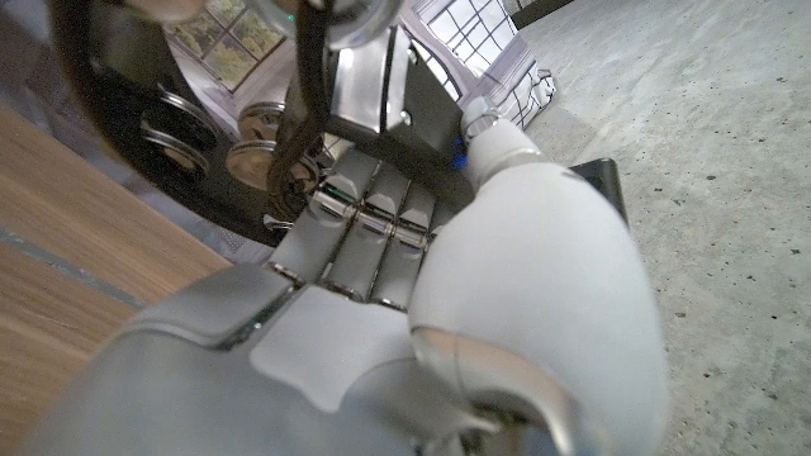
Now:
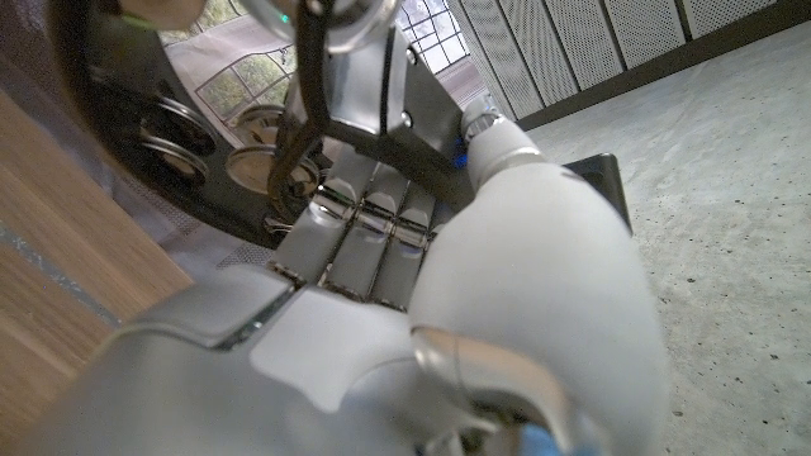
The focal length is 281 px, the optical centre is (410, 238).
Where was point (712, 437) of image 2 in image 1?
[715, 335]
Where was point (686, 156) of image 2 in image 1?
[722, 30]
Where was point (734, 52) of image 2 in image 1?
out of view
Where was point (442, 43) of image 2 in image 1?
out of view
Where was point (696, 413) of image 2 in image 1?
[700, 314]
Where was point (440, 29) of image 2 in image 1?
out of view
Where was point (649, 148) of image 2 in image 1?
[677, 26]
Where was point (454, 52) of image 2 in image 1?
out of view
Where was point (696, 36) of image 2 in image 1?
out of view
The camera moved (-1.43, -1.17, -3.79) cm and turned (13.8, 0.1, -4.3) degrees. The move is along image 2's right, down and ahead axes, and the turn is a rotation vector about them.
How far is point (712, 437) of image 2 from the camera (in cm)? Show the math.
In image 1: (715, 335)
Lens distortion: small, but non-square pixels can throw off triangulation
Depth by eye ≈ 28.8 cm
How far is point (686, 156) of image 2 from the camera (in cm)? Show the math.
In image 1: (722, 30)
Lens distortion: small, but non-square pixels can throw off triangulation
Depth by eye ≈ 65.6 cm
